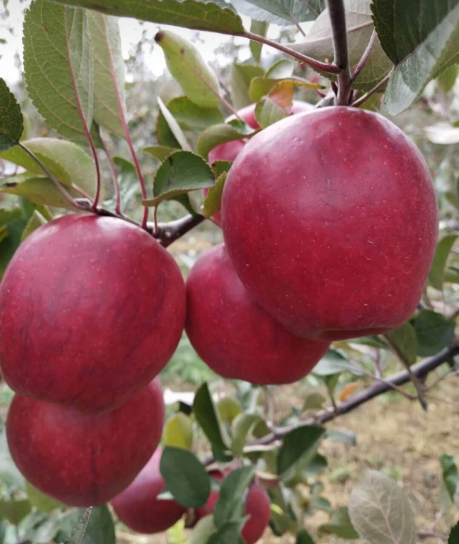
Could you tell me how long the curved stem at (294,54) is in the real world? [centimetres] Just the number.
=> 3.7
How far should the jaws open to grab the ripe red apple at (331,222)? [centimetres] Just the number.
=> 7.9
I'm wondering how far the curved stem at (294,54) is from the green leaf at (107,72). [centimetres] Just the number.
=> 12.5
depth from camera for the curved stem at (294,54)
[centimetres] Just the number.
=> 27.0
